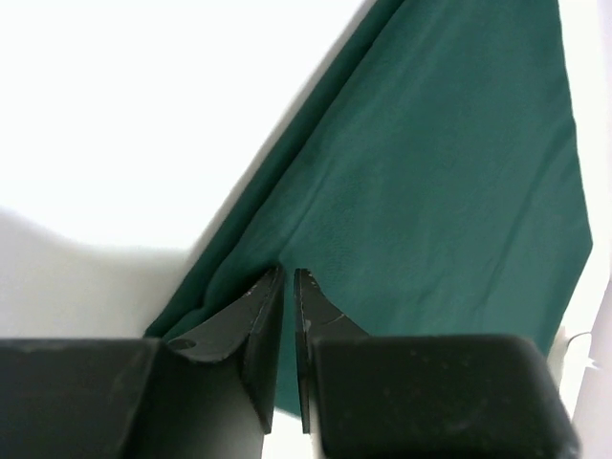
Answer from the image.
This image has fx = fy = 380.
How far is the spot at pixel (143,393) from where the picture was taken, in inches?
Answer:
Maybe 1.4 inches.
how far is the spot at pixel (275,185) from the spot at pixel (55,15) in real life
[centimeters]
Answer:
The distance is about 7.8 centimeters.
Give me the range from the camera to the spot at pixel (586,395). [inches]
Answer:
Estimated at 28.1 inches.
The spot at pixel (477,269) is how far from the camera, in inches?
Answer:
I'd estimate 10.5 inches.
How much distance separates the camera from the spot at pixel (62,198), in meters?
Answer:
Its depth is about 0.102 meters.
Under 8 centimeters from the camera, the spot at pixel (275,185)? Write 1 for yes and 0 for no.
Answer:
0
